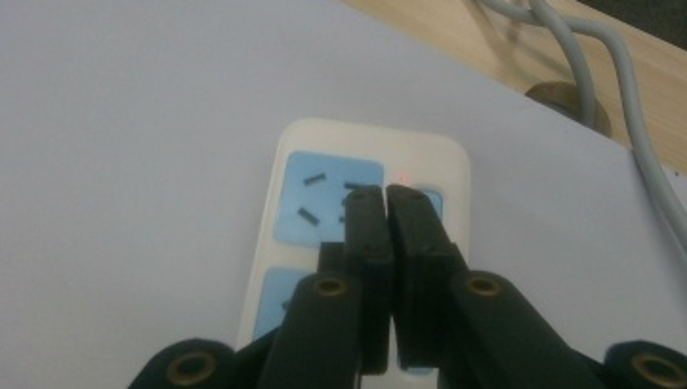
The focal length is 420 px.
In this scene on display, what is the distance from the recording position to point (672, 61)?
0.24m

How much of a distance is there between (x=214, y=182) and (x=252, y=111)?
37 millimetres

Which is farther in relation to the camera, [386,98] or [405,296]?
[386,98]

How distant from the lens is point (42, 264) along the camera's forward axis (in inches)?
6.32

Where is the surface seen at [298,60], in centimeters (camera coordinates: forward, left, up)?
(19.9, 2.1, 6.5)

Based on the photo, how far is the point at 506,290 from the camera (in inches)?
2.67

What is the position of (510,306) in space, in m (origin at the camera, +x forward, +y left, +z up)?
(0.064, -0.026, -0.017)

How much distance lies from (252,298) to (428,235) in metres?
0.07

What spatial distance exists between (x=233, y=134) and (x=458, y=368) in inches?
5.70

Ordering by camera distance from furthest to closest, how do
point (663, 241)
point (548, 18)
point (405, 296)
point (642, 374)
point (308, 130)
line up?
point (548, 18) → point (663, 241) → point (308, 130) → point (405, 296) → point (642, 374)

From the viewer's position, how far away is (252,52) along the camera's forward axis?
0.20 meters

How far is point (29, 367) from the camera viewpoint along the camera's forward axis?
14.8cm

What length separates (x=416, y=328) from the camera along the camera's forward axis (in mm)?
78

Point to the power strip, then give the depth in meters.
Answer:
(325,155), 0.150 meters

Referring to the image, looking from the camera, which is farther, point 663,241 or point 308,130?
point 663,241

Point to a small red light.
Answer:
(403, 178)

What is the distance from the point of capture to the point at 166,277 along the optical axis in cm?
16.1

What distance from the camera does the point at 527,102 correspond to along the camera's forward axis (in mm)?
197

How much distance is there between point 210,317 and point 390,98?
0.12 m
